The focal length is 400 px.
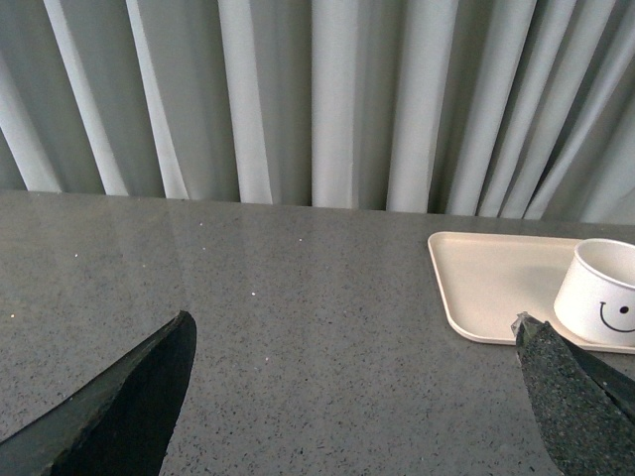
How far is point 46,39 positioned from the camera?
1.997 ft

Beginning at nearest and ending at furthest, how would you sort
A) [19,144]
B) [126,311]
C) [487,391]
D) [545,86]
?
[487,391] → [126,311] → [545,86] → [19,144]

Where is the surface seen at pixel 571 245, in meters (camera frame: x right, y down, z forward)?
(0.389, 0.002, 0.599)

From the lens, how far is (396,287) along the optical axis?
19.88 inches

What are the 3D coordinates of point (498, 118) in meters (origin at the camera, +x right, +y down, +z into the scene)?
(0.267, -0.185, 0.579)

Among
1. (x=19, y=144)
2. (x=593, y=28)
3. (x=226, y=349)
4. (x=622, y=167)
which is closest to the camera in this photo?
(x=226, y=349)

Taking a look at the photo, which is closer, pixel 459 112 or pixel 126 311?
pixel 126 311

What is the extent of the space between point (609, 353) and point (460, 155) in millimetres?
352

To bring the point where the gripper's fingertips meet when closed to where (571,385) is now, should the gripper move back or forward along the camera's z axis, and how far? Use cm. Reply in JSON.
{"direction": "back", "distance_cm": 2.3}

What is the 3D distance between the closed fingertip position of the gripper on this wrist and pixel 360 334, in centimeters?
33.8

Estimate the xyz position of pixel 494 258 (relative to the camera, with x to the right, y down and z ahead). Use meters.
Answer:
(0.256, 0.021, 0.568)

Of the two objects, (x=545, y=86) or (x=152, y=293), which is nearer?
(x=152, y=293)

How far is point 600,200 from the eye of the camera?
65.5cm

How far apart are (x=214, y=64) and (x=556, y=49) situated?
48.0 centimetres

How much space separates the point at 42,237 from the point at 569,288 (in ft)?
2.370

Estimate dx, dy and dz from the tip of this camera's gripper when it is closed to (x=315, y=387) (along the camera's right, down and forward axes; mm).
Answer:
(-11, 112, 266)

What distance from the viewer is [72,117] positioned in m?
0.683

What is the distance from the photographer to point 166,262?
548 millimetres

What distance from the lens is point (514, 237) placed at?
60.7 centimetres

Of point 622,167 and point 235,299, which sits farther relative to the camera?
point 622,167

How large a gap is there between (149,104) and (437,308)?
0.513 metres

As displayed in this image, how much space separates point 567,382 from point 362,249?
20.01 inches

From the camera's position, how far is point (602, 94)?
549mm

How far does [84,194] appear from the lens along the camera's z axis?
2.463ft

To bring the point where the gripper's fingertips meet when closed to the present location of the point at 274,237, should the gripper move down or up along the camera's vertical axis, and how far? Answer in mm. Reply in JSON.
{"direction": "up", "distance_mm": 31}

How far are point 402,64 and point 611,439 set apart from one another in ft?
1.926

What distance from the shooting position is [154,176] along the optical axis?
725 millimetres
